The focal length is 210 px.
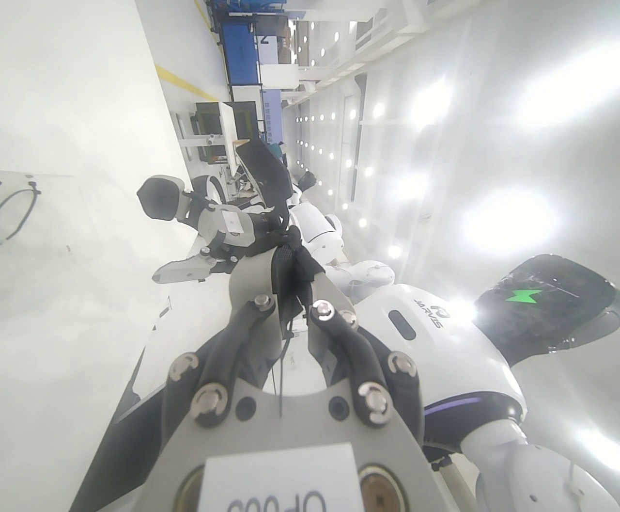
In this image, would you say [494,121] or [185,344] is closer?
[185,344]

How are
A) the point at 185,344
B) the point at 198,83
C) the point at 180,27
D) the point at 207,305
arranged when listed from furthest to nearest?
the point at 198,83, the point at 180,27, the point at 207,305, the point at 185,344

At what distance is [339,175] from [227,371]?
7.122 m

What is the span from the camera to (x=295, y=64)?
5535 mm

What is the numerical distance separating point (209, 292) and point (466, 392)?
2776 millimetres

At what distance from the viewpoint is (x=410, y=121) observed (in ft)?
13.239

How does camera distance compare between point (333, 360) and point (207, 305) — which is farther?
point (207, 305)

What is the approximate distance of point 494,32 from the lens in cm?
267.8

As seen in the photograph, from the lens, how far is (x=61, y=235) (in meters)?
0.260

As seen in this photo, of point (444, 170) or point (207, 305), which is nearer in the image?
point (207, 305)

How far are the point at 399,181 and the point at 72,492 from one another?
5.221 metres

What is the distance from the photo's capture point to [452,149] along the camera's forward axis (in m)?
3.418

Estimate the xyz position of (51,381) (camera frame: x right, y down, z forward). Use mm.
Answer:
(-259, 134, 227)

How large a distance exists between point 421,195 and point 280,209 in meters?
4.643

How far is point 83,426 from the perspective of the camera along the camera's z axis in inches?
10.00

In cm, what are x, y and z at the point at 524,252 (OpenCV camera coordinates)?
(292.2, -2.6, 278.5)

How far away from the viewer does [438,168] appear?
3.696 meters

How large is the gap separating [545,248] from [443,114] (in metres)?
2.402

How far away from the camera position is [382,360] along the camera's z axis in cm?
7.6

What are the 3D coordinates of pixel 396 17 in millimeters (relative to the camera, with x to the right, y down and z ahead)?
(1627, -3898, 3555)

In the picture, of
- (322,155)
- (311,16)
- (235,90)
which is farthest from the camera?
(322,155)

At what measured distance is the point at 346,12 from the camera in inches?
155.71

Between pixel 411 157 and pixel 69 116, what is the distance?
16.055ft
